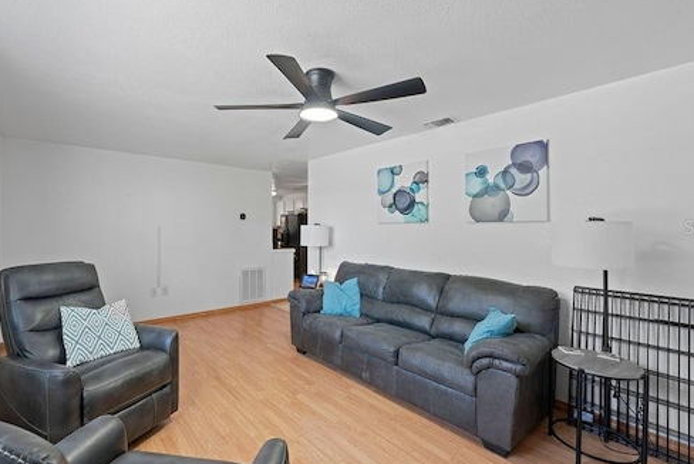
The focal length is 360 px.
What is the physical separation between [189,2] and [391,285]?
9.60 ft

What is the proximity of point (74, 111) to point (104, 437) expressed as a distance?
111 inches

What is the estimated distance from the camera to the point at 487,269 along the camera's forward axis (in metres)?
3.40

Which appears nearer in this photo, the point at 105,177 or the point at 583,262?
the point at 583,262

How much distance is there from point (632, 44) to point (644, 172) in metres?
0.89

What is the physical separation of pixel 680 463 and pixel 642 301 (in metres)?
0.93

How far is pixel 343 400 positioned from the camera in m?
2.84

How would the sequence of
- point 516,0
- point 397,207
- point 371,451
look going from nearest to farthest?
point 516,0 → point 371,451 → point 397,207

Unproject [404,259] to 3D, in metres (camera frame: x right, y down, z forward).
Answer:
(0.61, 0.30, 4.06)

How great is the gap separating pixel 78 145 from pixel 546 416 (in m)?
5.46

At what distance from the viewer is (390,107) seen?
3.04m

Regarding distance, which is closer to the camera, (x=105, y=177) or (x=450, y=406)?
(x=450, y=406)

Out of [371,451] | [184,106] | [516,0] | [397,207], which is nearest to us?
[516,0]

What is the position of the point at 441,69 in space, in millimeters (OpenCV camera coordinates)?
(588, -1047, 2352)

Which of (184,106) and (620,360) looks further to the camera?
(184,106)

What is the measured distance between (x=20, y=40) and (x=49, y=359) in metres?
1.91

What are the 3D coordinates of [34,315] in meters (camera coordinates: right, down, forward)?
(-2.12, 0.56, 2.22)

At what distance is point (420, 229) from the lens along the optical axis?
3.92 m

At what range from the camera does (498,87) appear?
269 centimetres

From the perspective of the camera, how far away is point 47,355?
2.16 meters

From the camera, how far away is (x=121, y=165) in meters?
4.46

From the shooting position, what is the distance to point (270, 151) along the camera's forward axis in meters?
4.56

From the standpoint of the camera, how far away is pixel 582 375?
2248mm
